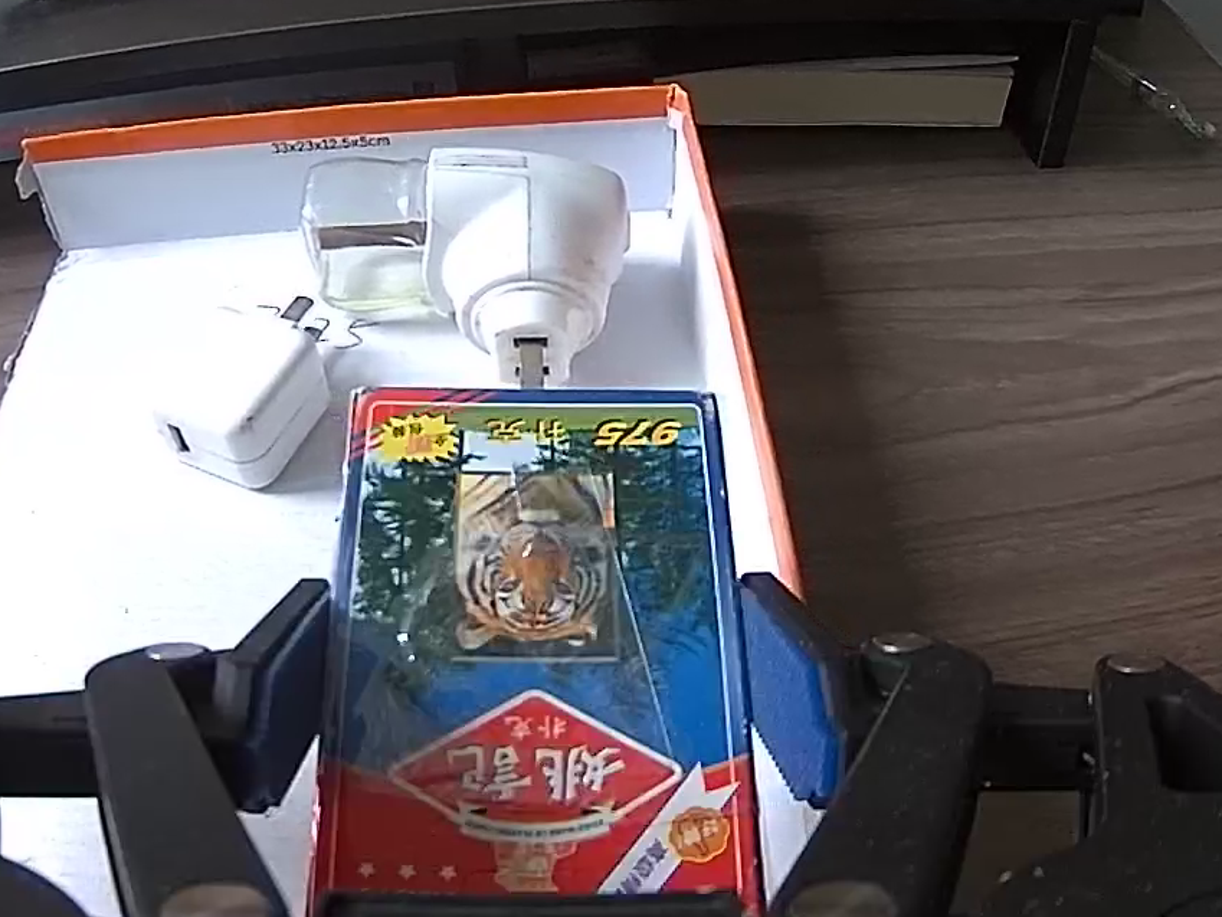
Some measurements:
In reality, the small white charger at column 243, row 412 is 1.9 inches wide.
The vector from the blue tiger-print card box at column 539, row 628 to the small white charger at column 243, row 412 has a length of 6.3 inches.
